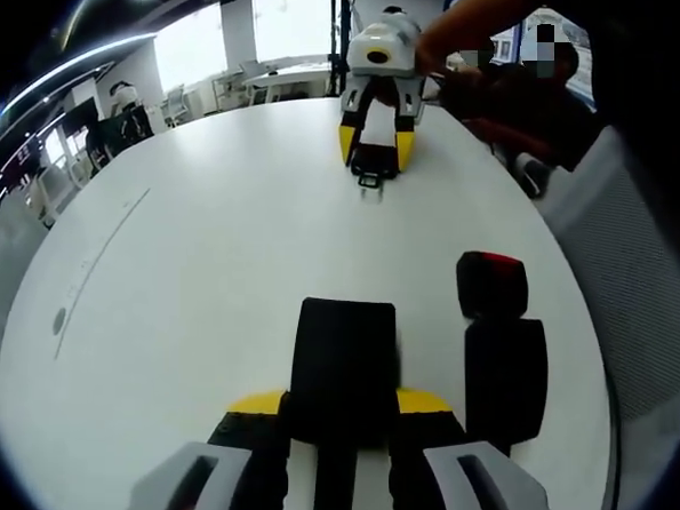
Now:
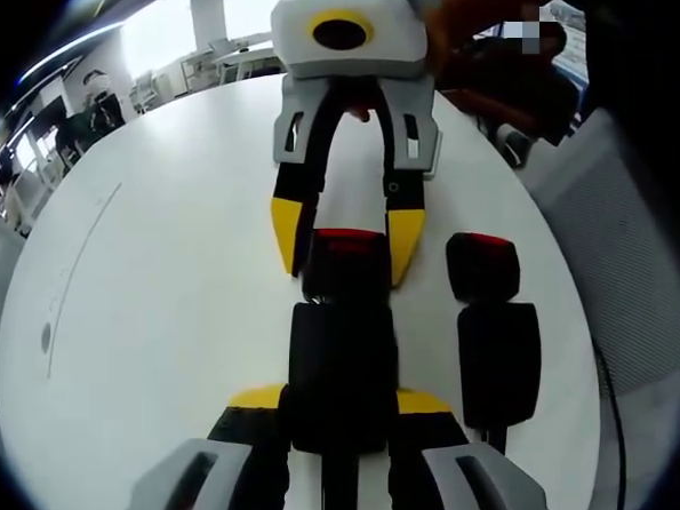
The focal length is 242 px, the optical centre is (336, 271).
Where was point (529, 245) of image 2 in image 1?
[540, 266]
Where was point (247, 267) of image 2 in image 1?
[264, 273]
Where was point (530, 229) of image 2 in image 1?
[542, 251]
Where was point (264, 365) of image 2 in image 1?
[270, 365]
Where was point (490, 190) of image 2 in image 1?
[504, 214]
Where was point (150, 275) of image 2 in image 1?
[169, 273]
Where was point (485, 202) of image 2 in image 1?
[497, 225]
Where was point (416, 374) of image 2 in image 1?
[420, 386]
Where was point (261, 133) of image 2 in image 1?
[286, 153]
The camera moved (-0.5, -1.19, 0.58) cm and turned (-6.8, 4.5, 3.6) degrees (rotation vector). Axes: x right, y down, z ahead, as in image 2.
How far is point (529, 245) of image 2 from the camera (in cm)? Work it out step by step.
In image 1: (540, 266)
Lens distortion: too large to triangulate
Estimated depth ≈ 17.9 cm
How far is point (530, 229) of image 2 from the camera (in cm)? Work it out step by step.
In image 1: (542, 251)
Lens distortion: too large to triangulate
Estimated depth ≈ 19.0 cm
